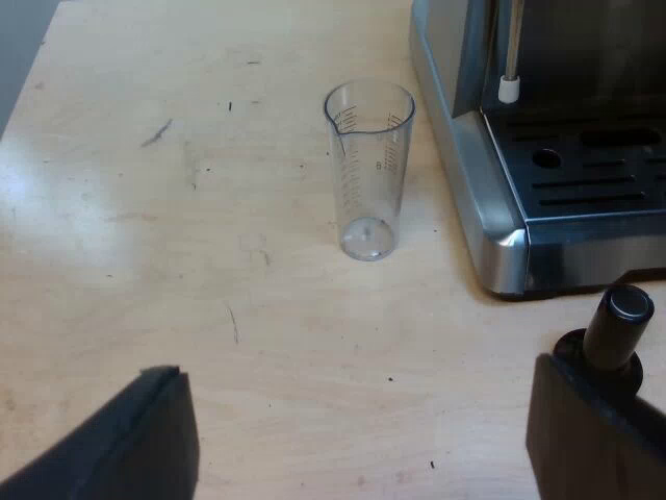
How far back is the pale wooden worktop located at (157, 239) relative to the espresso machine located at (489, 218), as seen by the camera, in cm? ~6.4 cm.
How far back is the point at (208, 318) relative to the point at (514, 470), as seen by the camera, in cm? ~6.6 cm.
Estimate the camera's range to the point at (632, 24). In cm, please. ~40.9 cm.
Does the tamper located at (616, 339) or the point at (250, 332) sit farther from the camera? The point at (250, 332).
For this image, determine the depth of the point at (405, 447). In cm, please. ~34.5 cm.
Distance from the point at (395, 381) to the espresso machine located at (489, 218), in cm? ~11.3 cm.
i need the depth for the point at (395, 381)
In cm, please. ~37.1 cm.
